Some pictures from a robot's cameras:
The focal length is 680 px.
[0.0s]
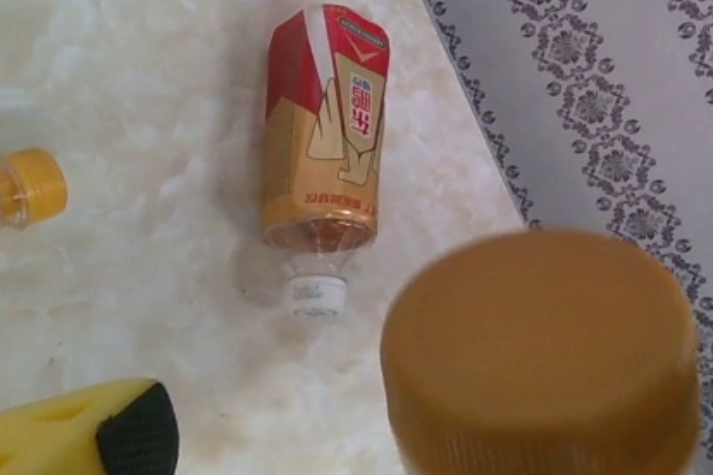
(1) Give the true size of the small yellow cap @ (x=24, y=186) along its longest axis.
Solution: 2.7 centimeters or so.
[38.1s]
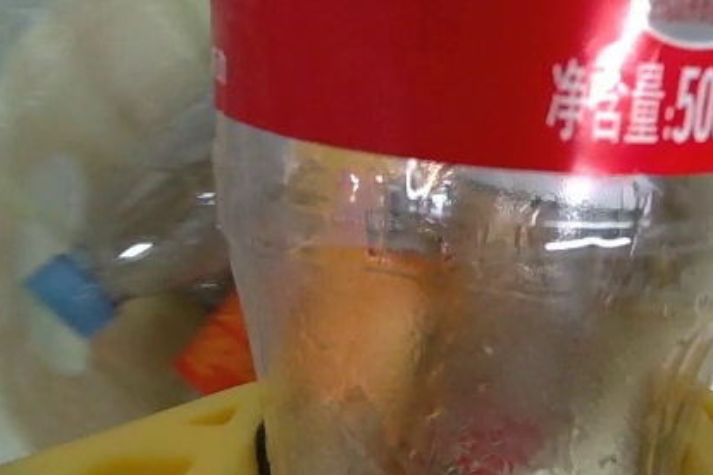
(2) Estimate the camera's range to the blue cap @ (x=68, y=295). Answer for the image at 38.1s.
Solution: It's 24.1 centimeters away.
